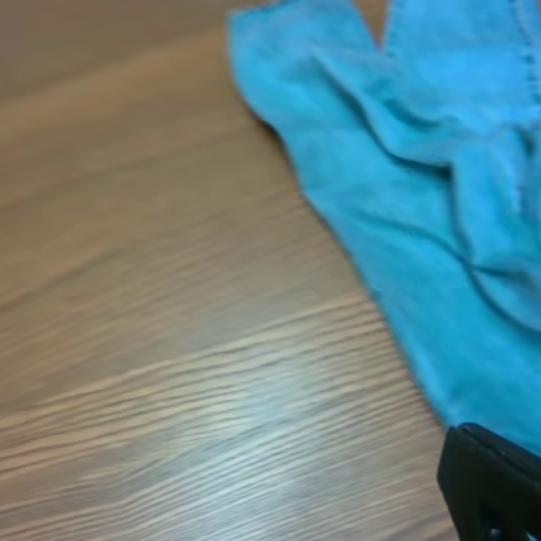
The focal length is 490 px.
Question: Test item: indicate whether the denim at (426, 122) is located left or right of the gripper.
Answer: right

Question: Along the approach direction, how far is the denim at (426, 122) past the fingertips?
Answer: around 35.2 centimeters

